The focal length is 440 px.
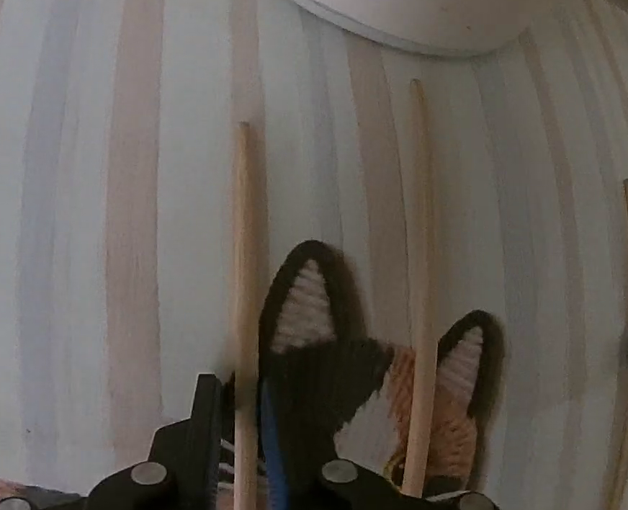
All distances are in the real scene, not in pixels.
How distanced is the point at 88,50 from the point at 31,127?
0.033 meters

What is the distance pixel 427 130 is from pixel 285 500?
13.1cm

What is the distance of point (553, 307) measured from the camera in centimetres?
16.2

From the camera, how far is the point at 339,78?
0.147m

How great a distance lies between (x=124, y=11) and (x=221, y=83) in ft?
0.153

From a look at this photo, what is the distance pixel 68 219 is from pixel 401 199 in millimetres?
106

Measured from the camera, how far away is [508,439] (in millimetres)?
148

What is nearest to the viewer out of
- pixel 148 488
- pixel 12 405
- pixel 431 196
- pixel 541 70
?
pixel 148 488

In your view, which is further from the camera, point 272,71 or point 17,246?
point 272,71

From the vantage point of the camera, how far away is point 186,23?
0.134 m

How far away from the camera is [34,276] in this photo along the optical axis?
0.361 feet

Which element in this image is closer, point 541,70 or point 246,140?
point 246,140

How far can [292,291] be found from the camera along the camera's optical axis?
0.431 feet

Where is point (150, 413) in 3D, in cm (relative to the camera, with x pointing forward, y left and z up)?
(11.5, 4.6, -4.6)

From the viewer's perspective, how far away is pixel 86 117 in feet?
0.395

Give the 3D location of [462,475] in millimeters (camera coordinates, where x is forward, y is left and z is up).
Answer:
(140, -57, -78)

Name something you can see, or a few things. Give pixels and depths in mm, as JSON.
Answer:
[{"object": "knitted cat-face coaster", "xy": [345, 380], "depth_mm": 132}, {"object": "light wooden chopstick", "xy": [245, 359], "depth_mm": 123}]

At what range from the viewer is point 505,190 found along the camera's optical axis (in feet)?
0.528
